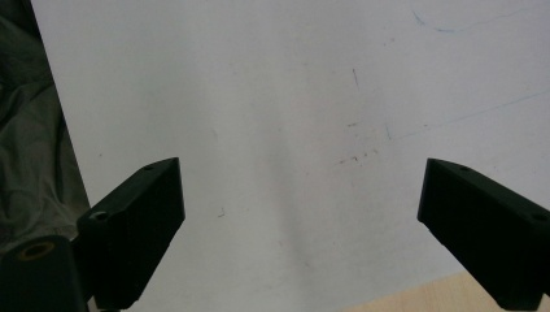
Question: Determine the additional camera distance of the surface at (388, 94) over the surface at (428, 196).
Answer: 138 mm.

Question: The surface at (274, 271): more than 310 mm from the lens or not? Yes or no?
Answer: No.

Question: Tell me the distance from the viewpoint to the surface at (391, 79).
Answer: 234 mm.

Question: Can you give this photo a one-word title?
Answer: Blank

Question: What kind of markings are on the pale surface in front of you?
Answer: It has a few thin, faint bluish lines and some small dark scuffs.

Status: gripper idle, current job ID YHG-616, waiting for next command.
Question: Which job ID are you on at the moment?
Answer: My current job ID is YHG-616.

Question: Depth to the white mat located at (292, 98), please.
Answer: 232 mm.

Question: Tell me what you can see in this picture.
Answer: My two black gripper fingers are over a mostly empty white surface, with dark crumpled fabric at the left and a bit of light tan surface at the lower right.

